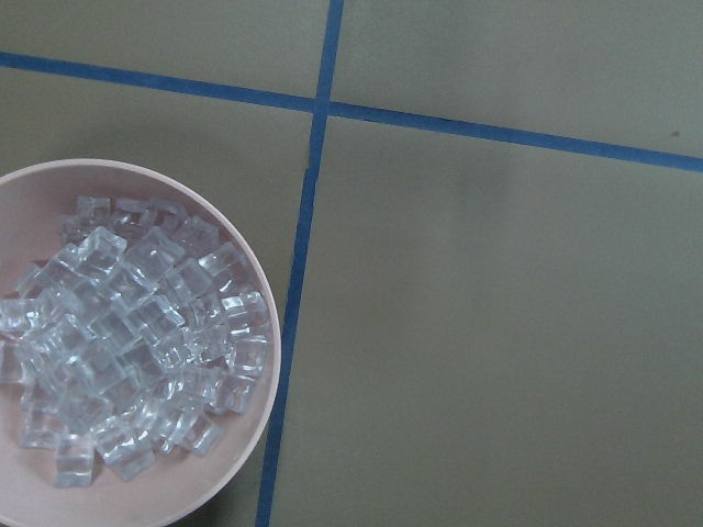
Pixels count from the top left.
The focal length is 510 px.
1. Quick one: how much further out is the point at [293, 40] than the point at [223, 387] in m? A rough figure will do. Leave out the unit.
0.05
2. Camera-to-point at [376, 418] range in m? A rough figure will do. Leave out the unit.
0.37
3. What's the spatial distance between the point at [293, 40] and the point at [98, 486] in m? A rough figure will do. Leave out the unit.
0.32
4. Kindly provide the distance between the point at [376, 418] and the point at [41, 118]. Answer in m. A rough figure will do. Leave out the unit.
0.32
5. How much farther from the viewer is the point at [626, 94] than the point at [98, 486] in m? A rough figure will do. Leave out the unit.
0.06
6. So how far is the point at [626, 94] from the point at [223, 387] in m? A rough figure will do. Leave out the unit.
0.35
7. what is distance of the point at [41, 118] to the camera
Answer in m. A rough figure will do. Leave out the unit.
0.36
8. From where this photo was taken, how far away is the point at [218, 142] in m? A rough figure will do. Leave out the unit.
0.36
